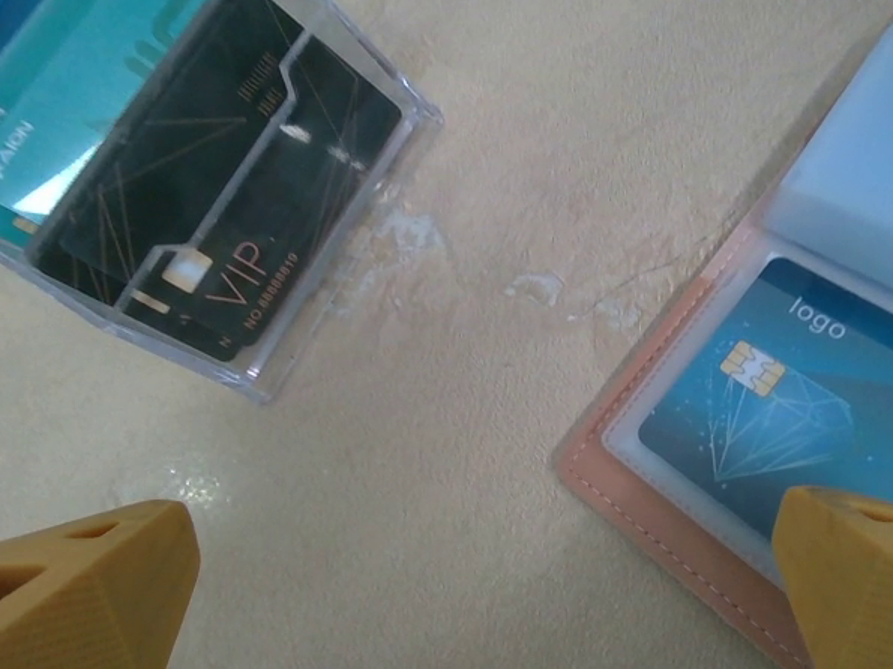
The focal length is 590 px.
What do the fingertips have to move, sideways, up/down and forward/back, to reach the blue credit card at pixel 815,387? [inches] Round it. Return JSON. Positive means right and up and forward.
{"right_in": 3, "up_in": 0, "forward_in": 1}
